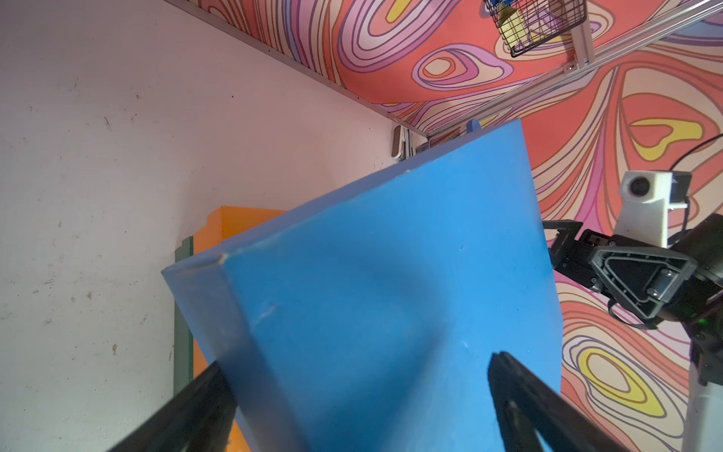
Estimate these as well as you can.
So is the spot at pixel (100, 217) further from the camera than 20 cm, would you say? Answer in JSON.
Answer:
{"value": true}
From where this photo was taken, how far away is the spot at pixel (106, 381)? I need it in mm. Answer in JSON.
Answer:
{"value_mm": 283}
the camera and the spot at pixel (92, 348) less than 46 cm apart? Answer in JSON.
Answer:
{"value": true}
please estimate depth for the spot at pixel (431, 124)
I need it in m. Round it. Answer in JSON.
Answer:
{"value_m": 0.89}
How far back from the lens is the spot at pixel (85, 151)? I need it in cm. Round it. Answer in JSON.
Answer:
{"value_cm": 30}
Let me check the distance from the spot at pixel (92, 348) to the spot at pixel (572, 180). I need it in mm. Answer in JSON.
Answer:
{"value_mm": 954}
